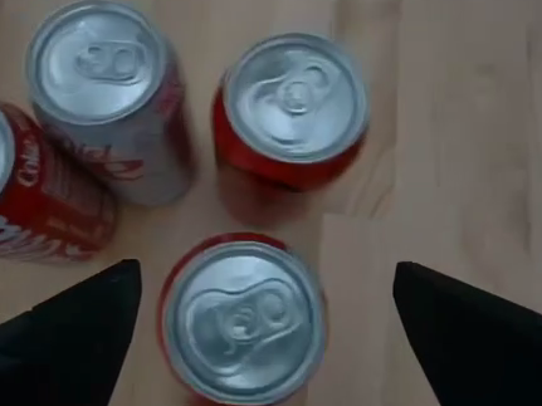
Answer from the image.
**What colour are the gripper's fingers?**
The gripper's fingers are black.

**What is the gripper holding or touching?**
Nothing; its fingers are open

**Depth to the red can near column 243, row 319, please. Give it in centimetres.**
14.5 cm

**Could you tell me how far apart the red can near column 243, row 319 and the silver can near column 108, row 96 really are (centimetres)?**
10.1 cm

**Relative to the camera, is the spot at column 43, row 238 farther off than the spot at column 224, row 317? (Y/N)**
Y

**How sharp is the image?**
Somewhat blurry and low-resolution

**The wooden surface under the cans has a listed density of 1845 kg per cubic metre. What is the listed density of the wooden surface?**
The listed density of the wooden surface is 1845 kg per cubic metre.

**closest to cam between the spot at column 470, row 318 and the silver can near column 108, row 96?**
the spot at column 470, row 318

